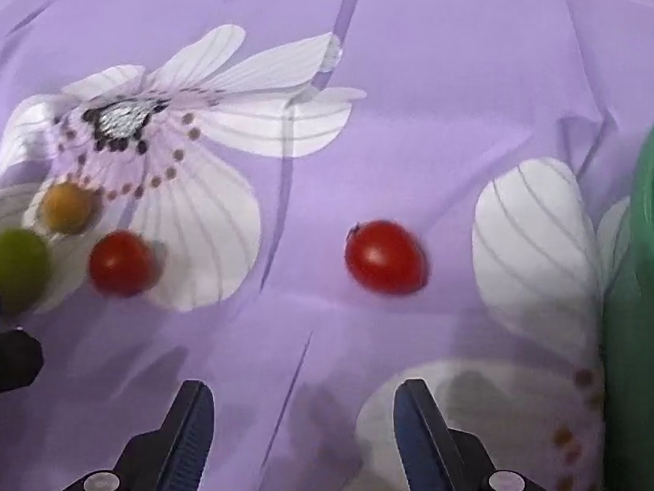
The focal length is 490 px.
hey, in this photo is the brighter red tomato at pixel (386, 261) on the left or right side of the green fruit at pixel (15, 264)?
right
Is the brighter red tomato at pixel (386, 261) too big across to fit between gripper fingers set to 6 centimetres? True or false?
False
